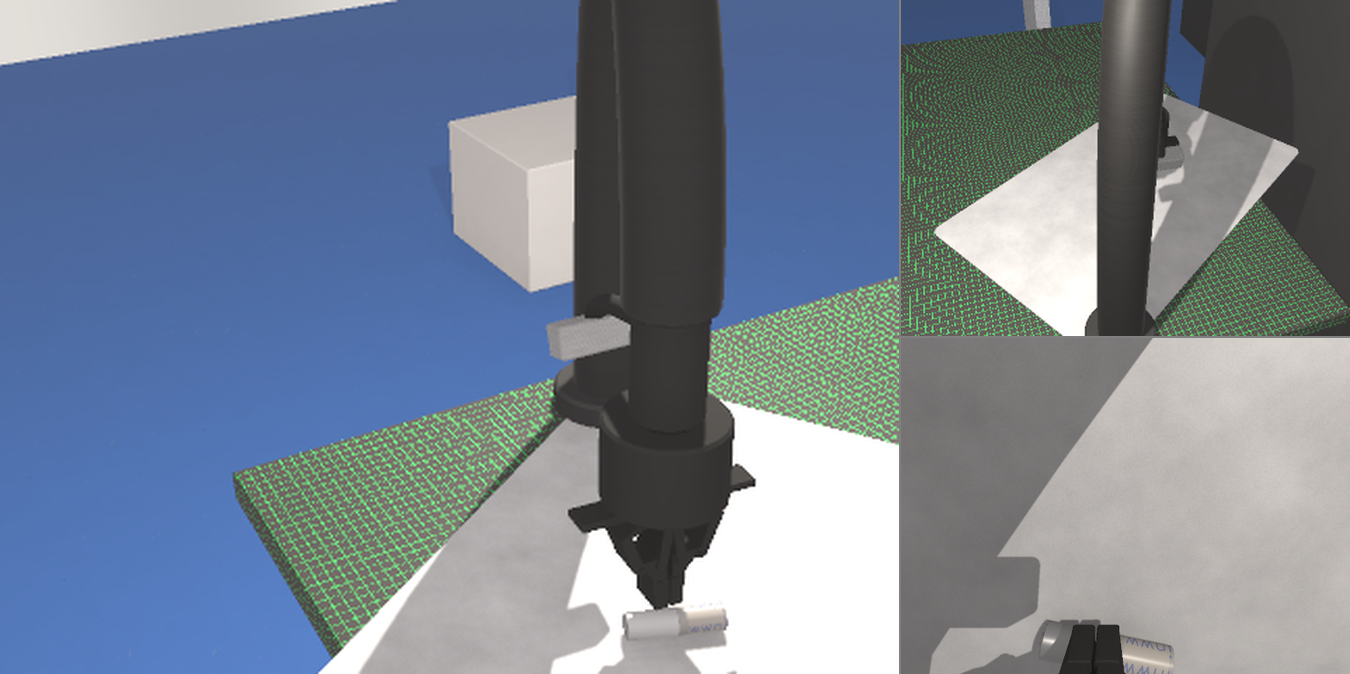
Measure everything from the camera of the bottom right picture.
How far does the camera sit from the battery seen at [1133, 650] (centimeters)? About 16.1cm
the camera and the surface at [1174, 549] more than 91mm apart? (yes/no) Yes
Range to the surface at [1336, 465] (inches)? About 5.8in
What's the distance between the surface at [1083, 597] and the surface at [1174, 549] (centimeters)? About 5.2cm
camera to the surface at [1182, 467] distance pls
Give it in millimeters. About 147mm
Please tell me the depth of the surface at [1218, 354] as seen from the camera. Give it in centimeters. About 13.3cm
